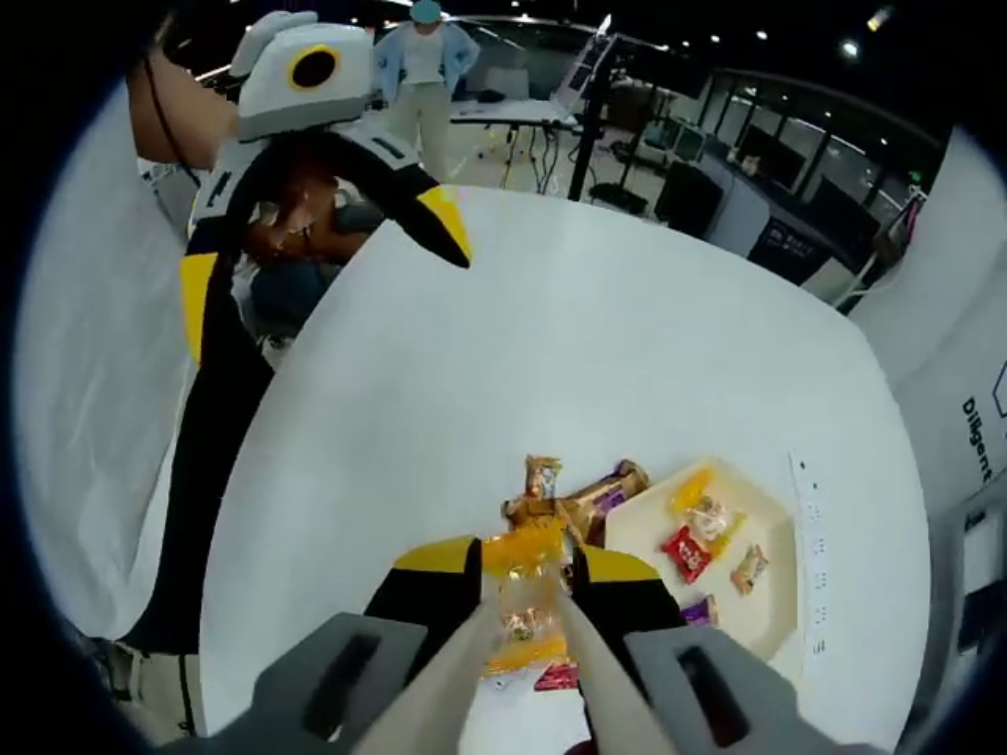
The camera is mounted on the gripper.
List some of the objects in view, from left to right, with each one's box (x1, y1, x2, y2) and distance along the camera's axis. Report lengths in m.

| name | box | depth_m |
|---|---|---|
| brown wrapped candy | [502, 495, 555, 528] | 0.227 |
| brown wrapped candy | [524, 455, 562, 500] | 0.247 |
| brown wrapped candy | [555, 459, 650, 546] | 0.227 |
| cream plastic tray | [606, 458, 798, 661] | 0.184 |
| red candy | [661, 525, 711, 584] | 0.208 |
| black computer monitor | [673, 126, 705, 162] | 3.137 |
| purple wrapped candy | [681, 595, 717, 626] | 0.184 |
| brown wrapped candy | [730, 546, 769, 595] | 0.210 |

